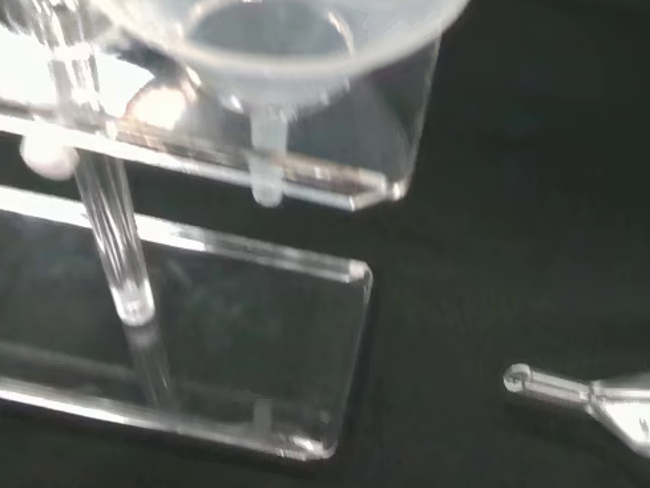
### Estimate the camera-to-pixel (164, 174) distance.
40.7 cm

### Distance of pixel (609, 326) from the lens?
37.8 cm

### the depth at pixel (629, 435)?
34.5 cm

